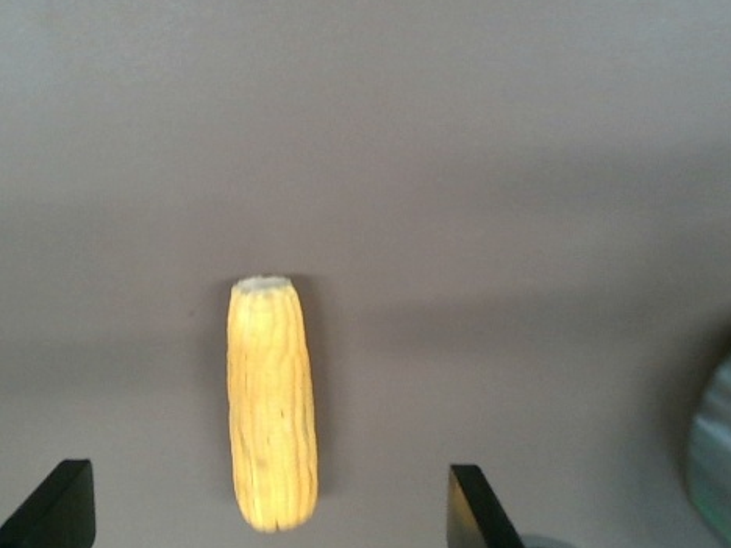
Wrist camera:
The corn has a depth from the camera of 13.5 inches.
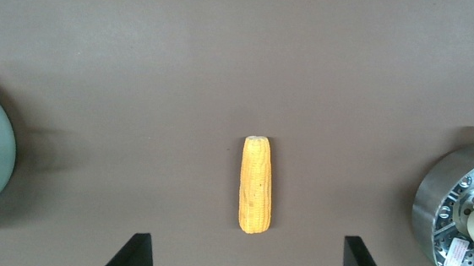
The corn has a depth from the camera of 19.9 inches.
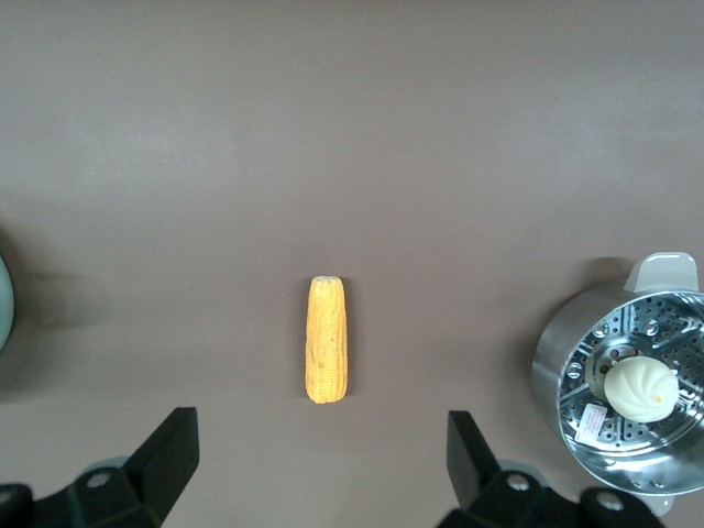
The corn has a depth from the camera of 19.8 inches.
